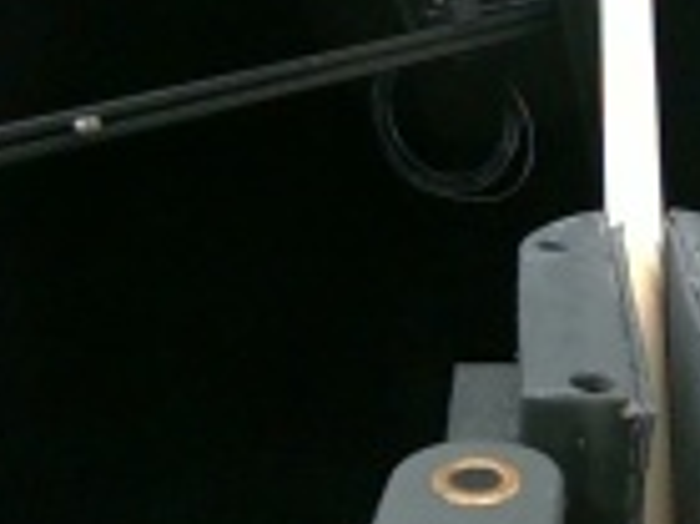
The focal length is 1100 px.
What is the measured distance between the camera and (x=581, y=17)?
146.4cm

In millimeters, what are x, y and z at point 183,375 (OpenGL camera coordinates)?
(-185, -131, -1329)

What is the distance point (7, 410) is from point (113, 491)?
14.9 cm

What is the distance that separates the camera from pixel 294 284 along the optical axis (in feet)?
4.574

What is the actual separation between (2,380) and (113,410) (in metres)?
0.122

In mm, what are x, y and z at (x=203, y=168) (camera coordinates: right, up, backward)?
(-163, 110, -1328)

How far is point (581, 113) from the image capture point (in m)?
1.500

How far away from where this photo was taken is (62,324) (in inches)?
49.58

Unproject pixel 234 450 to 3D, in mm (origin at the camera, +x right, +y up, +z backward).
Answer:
(-131, -225, -1361)

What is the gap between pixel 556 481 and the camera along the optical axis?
0.227 feet

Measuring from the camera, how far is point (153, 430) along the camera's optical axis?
1.314 meters

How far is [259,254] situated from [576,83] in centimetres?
50.2

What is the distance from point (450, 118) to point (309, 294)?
321mm

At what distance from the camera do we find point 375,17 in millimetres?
1416

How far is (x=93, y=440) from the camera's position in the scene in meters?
1.282

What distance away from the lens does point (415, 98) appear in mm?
1477

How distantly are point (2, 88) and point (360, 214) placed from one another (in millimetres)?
450

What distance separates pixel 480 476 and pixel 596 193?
4.837 ft
